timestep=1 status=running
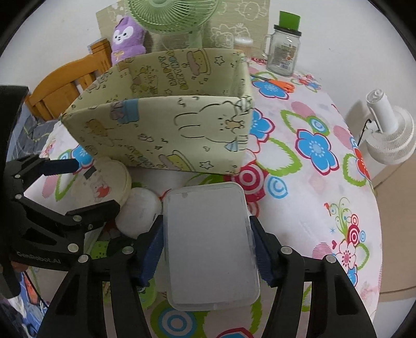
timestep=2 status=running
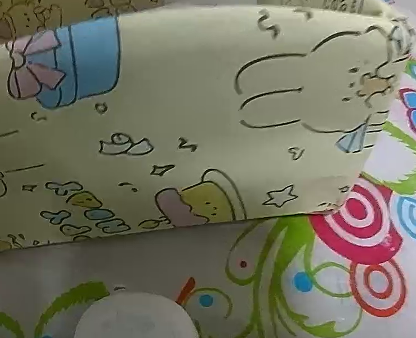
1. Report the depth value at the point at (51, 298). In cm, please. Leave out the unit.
12.7
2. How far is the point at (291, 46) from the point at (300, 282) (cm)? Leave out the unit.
9.5
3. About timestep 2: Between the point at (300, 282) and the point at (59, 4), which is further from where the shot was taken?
point at (59, 4)
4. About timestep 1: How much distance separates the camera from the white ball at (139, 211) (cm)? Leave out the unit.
14.2
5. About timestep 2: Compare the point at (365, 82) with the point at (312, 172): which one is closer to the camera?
point at (365, 82)
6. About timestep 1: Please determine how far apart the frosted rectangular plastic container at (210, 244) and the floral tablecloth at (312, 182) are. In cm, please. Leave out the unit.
15.6
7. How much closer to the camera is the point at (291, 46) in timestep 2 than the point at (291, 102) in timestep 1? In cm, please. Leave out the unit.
17.7
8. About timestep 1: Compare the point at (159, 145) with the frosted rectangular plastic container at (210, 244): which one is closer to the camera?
frosted rectangular plastic container at (210, 244)
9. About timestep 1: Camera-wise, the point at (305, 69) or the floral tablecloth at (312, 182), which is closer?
floral tablecloth at (312, 182)
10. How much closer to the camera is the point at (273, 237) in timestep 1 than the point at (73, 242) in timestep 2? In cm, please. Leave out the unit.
5.9
